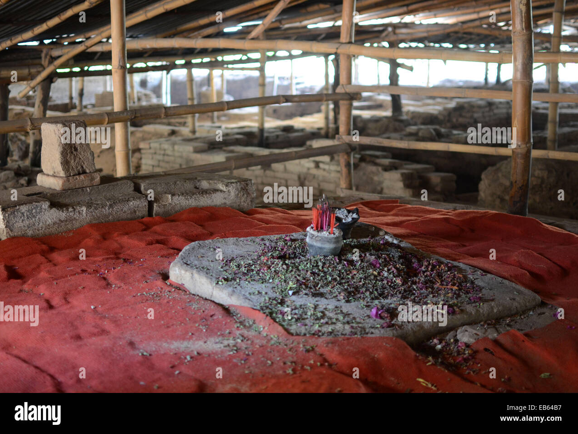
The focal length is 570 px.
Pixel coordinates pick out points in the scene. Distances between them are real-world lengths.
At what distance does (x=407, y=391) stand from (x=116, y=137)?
4.40 meters

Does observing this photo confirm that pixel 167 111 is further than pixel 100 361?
Yes

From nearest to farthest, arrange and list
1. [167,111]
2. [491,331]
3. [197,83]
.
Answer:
[491,331] < [167,111] < [197,83]

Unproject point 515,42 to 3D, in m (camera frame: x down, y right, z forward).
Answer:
(-1.46, 1.90, 4.78)

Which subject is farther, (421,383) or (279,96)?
(279,96)

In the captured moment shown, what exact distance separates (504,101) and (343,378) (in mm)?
15287

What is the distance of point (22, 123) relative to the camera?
4.54 metres

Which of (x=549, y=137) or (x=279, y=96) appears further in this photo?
(x=549, y=137)

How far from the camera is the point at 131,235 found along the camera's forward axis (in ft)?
13.6

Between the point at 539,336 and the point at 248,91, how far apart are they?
26.0 m

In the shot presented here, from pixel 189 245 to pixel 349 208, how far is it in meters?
1.99

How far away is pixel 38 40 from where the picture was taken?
823 cm

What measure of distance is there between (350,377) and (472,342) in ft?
2.45

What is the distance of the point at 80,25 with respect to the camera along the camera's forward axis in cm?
760

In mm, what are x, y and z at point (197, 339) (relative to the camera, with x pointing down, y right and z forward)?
(546, -408, 2556)

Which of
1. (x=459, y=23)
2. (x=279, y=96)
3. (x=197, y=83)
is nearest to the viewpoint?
(x=279, y=96)

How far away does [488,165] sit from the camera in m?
10.3

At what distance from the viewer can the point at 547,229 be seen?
440 cm

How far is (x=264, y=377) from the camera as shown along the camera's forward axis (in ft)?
7.28

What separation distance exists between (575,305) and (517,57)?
2.54m

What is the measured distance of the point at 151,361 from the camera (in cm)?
236

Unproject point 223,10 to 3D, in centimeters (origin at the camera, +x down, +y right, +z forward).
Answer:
(-296, -95, 822)

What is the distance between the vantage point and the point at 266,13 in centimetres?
896
